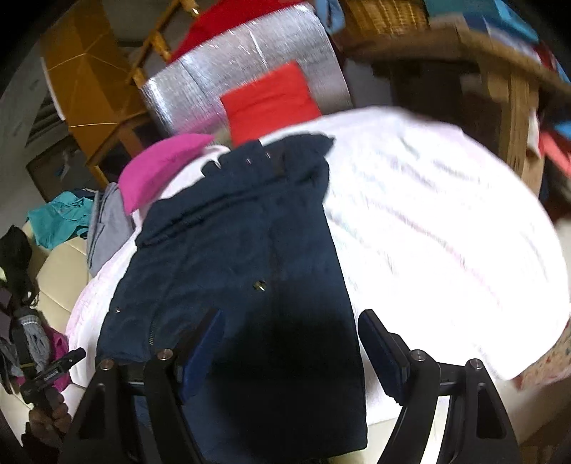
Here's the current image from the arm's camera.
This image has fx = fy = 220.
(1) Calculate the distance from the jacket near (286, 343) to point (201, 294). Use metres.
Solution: 0.122 m.
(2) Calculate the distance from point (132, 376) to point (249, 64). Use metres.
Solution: 1.182 m.
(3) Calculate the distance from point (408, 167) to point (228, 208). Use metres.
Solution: 0.310 m.
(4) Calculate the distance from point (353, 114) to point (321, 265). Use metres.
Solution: 0.637 m.
